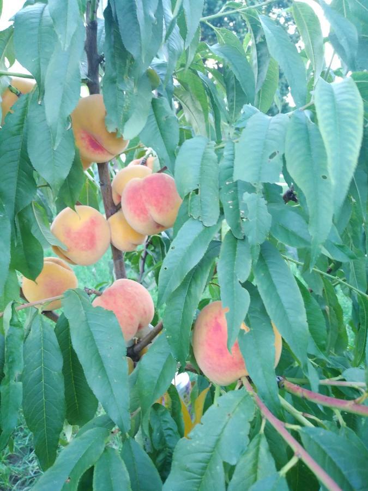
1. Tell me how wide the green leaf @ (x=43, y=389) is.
~3.4 centimetres
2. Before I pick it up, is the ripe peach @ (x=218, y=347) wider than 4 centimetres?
Yes
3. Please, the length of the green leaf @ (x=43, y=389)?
~13.2 centimetres
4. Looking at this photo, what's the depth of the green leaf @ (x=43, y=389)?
~61.3 centimetres
